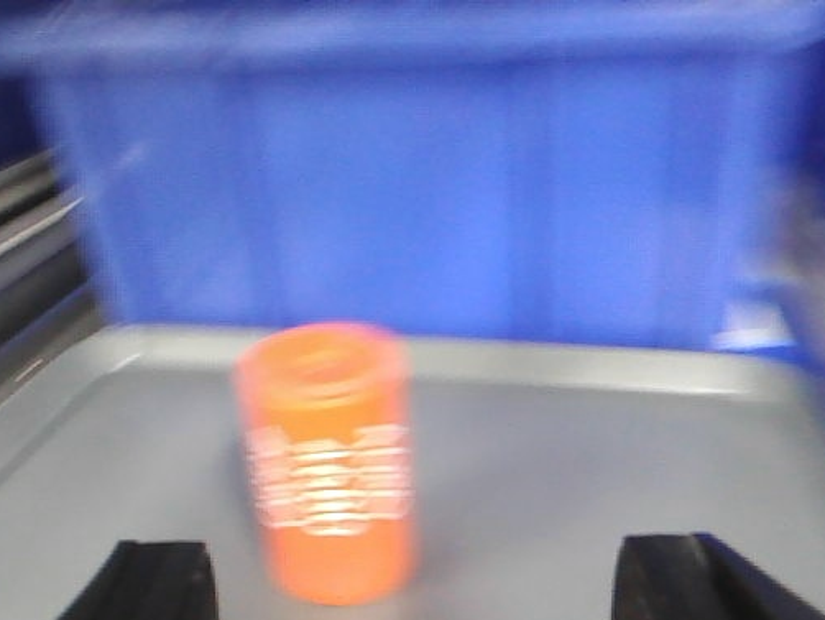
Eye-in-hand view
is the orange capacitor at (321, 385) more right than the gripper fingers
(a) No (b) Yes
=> (a)
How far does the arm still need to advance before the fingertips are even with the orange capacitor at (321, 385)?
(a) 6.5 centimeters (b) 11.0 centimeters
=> (b)
